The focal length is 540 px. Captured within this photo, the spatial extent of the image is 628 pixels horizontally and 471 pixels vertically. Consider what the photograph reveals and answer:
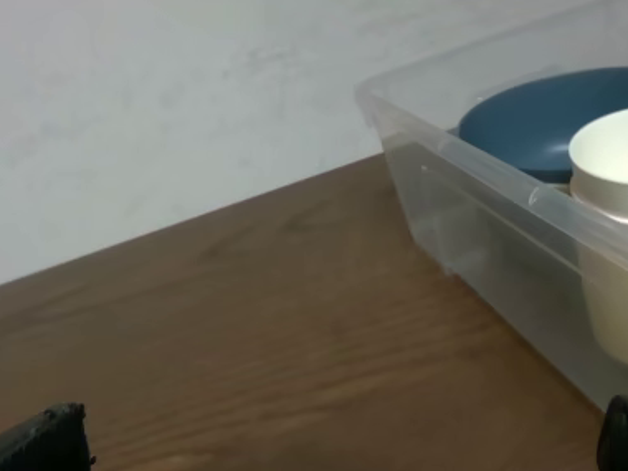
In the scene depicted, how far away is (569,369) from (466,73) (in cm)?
24.8

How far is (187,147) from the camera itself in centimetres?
58.7

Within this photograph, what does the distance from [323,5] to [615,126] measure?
368 millimetres

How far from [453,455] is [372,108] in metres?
0.228

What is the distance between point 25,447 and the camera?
0.258 ft

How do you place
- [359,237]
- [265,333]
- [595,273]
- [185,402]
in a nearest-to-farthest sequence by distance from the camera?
[595,273]
[185,402]
[265,333]
[359,237]

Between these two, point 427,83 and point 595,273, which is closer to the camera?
point 595,273

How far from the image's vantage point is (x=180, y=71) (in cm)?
54.9

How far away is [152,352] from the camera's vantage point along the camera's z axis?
16.75 inches

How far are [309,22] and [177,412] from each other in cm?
39.5

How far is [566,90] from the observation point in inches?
16.13

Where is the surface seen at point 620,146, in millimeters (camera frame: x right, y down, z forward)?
(148, -43, 253)

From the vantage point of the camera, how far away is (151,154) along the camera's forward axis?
582 millimetres

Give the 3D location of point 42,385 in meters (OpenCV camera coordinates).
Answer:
(-0.214, 0.119, 0.428)

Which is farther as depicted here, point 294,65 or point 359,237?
point 294,65

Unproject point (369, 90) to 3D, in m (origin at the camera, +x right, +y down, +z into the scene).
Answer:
(0.042, -0.110, 0.405)

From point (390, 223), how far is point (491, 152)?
4.74 inches

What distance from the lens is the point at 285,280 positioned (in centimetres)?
46.0

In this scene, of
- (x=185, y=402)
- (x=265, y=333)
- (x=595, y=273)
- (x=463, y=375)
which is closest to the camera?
(x=595, y=273)

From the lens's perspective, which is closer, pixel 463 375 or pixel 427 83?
pixel 463 375

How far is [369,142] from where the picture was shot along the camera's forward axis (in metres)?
0.624

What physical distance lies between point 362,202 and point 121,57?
27.7 cm

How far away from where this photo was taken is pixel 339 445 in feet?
0.986
